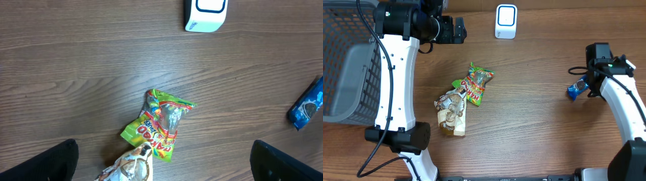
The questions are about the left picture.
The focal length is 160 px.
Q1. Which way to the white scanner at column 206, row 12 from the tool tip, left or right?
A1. right

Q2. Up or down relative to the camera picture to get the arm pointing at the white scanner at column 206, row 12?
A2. up

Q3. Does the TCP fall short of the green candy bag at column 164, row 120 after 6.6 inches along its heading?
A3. Yes

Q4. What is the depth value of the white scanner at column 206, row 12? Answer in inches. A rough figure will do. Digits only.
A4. 15

